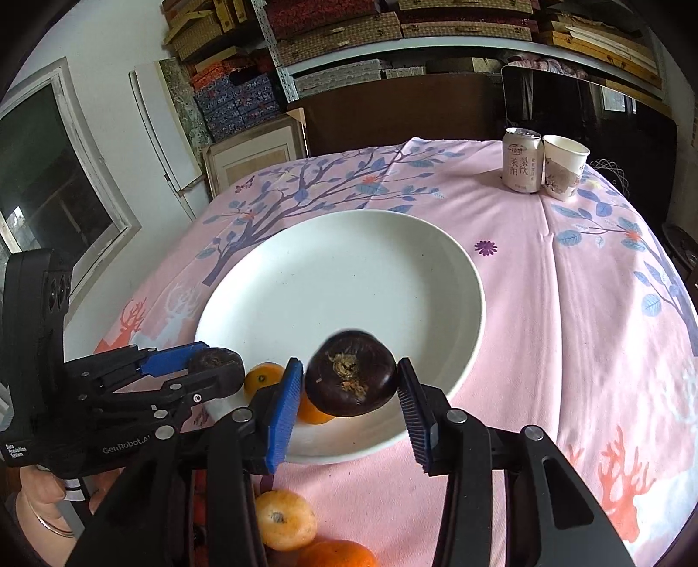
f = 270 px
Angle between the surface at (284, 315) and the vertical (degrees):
89
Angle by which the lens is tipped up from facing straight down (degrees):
47
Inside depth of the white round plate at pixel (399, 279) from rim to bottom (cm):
3
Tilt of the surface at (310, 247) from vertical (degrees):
57
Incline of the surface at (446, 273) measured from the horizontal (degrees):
39
